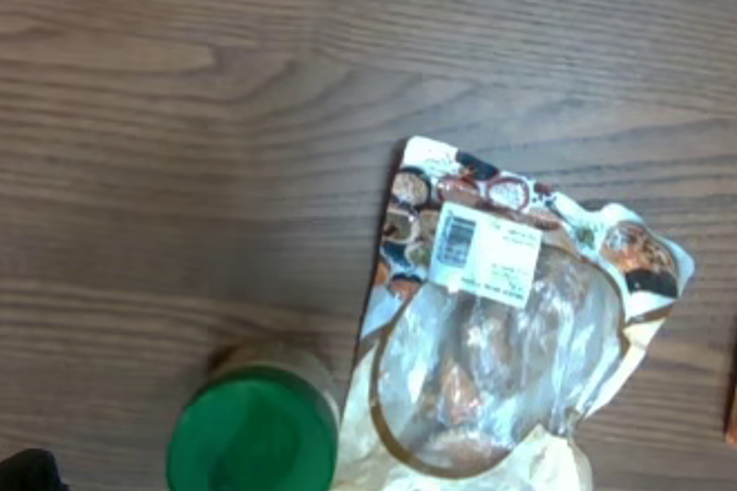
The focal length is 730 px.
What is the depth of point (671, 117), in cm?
37.9
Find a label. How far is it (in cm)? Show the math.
Position in the image: (490, 246)
Opposite edges: (435, 242), (535, 268)
Span in pixels = sqrt((535 - 435)^2 + (268 - 242)^2) = 103 px
Actual span ≈ 4.8 cm
Depth = focal length * actual span / span in pixels = 730 * 4.8 / 103 = 34.0 cm
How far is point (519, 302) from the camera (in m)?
0.340
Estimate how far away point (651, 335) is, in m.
0.365
